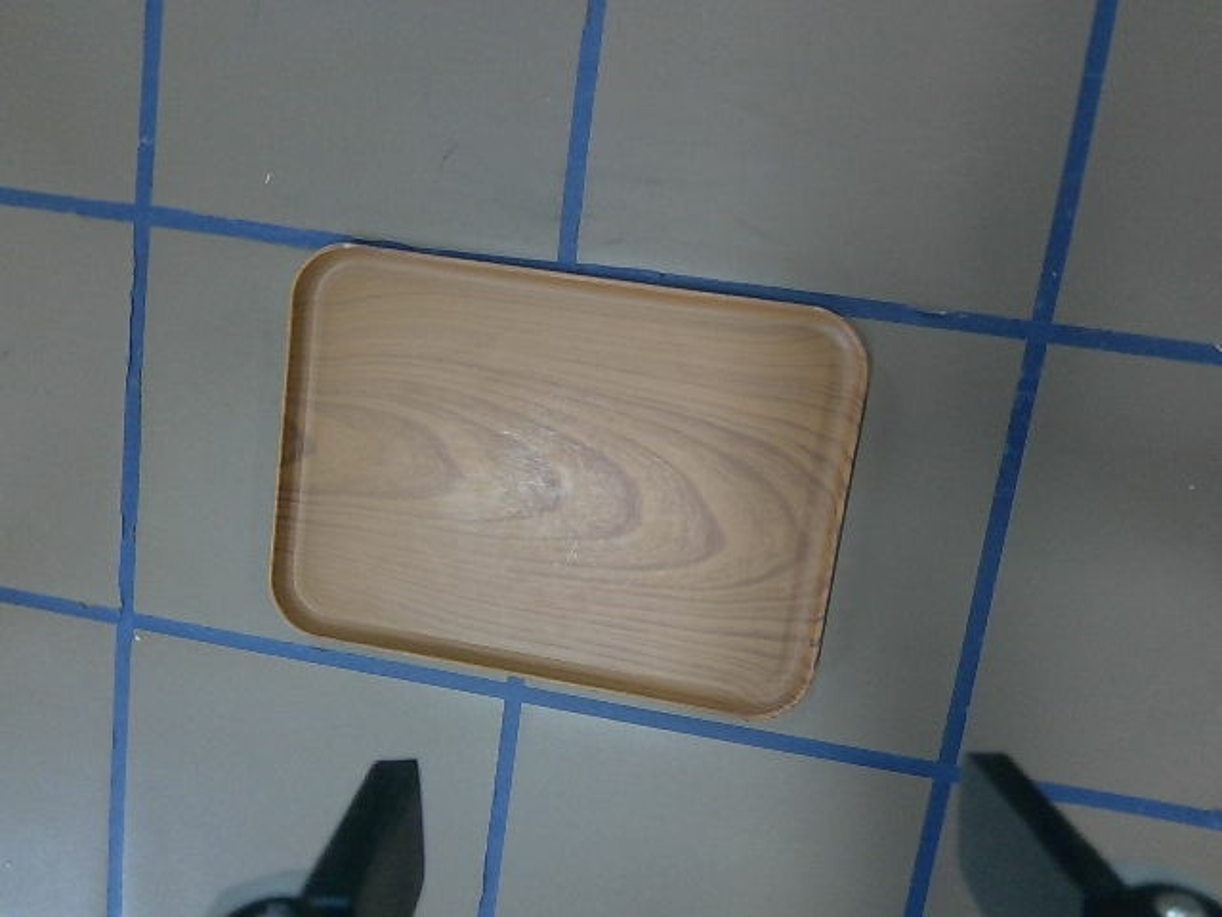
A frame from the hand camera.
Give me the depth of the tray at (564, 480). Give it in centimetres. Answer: Around 48.7 centimetres
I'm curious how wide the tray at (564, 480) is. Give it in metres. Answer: Around 0.315 metres
